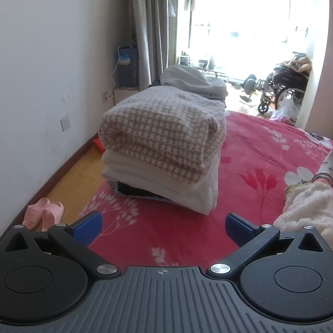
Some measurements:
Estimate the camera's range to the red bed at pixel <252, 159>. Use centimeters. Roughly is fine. 61 cm.
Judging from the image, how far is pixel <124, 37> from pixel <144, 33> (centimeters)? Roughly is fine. 25 cm.
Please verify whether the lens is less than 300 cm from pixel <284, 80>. Yes.
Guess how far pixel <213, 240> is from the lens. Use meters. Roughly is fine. 0.37 m.
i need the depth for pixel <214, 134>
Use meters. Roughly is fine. 0.37 m.
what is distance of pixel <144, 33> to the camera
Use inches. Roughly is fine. 48 in.
